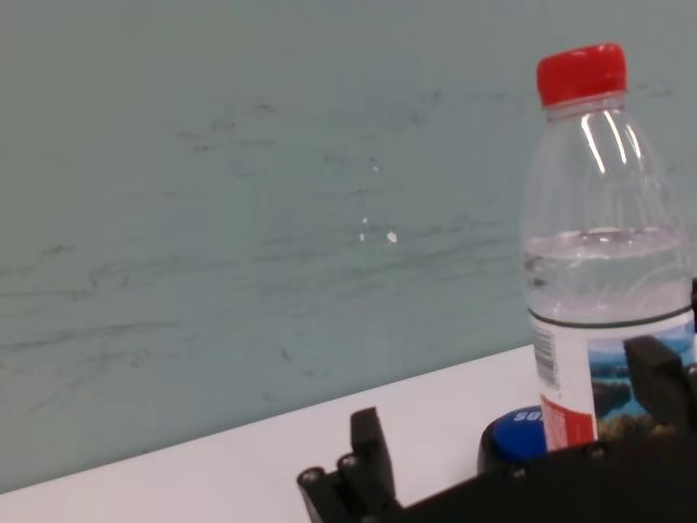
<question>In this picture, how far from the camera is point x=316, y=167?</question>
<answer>~51.4 centimetres.</answer>
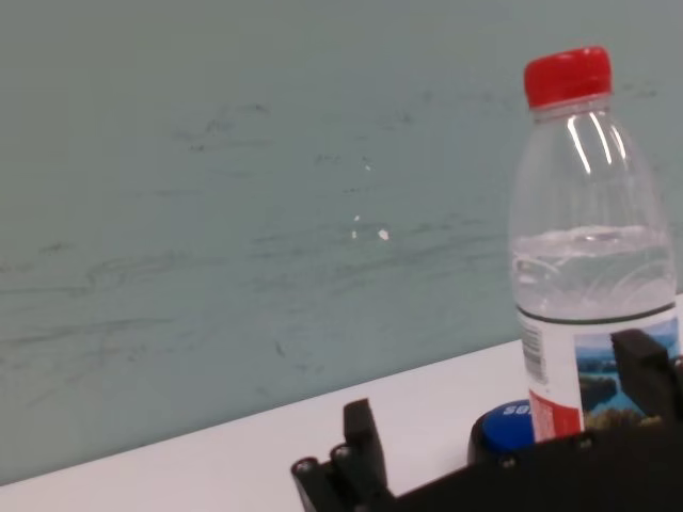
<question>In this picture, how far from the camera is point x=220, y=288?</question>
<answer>~50.6 centimetres.</answer>
